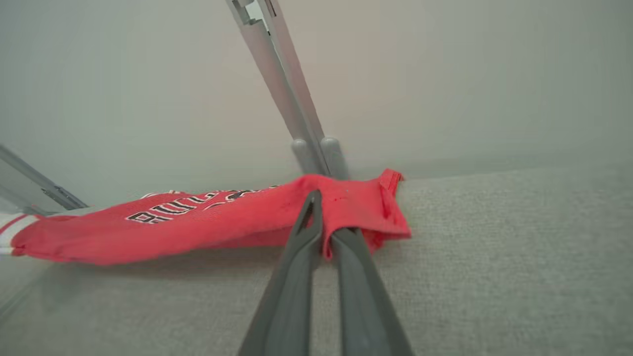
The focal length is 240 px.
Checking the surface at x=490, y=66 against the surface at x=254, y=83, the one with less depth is the surface at x=490, y=66.
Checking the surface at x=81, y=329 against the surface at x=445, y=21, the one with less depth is the surface at x=81, y=329.
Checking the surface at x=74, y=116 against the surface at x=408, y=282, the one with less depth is the surface at x=408, y=282.
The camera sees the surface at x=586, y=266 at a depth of 13.8 cm.
